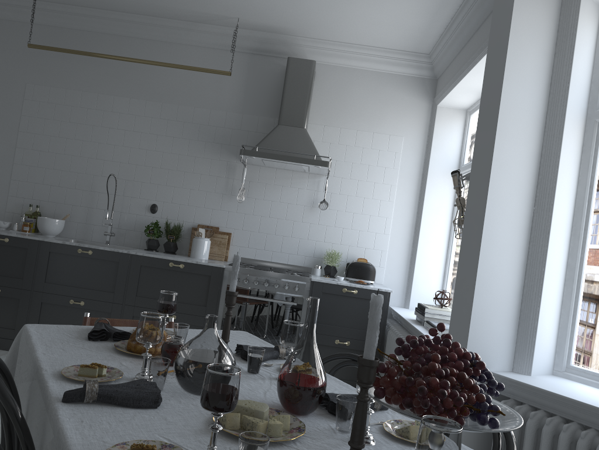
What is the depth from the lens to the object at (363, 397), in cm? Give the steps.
Edges: (368, 359), (357, 449)
Physical size across the line of sight ≈ 25.2 cm
Apparent size = sqrt((368 - 357)^2 + (449 - 359)^2) = 91 px
Focal length ≈ 520 px
Distance from the camera = focal length * physical size / apparent size = 520 * 25.2 / 91 = 144.0 cm
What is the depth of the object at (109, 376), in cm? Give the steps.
Edges: (61, 372), (122, 375)
Physical size across the line of sight ≈ 19.5 cm
Apparent size = sqrt((122 - 61)^2 + (375 - 372)^2) = 61 px
Distance from the camera = focal length * physical size / apparent size = 520 * 19.5 / 61 = 166.2 cm
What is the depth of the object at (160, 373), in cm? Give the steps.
Edges: (168, 358), (160, 390)
Physical size across the line of sight ≈ 10.3 cm
Apparent size = sqrt((168 - 160)^2 + (390 - 358)^2) = 33 px
Distance from the camera = focal length * physical size / apparent size = 520 * 10.3 / 33 = 162.3 cm
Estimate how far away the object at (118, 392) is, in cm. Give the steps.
Edges: (63, 395), (161, 395)
Physical size across the line of sight ≈ 27.0 cm
Apparent size = 161 - 63 = 98 px
Distance from the camera = focal length * physical size / apparent size = 520 * 27.0 / 98 = 143.3 cm
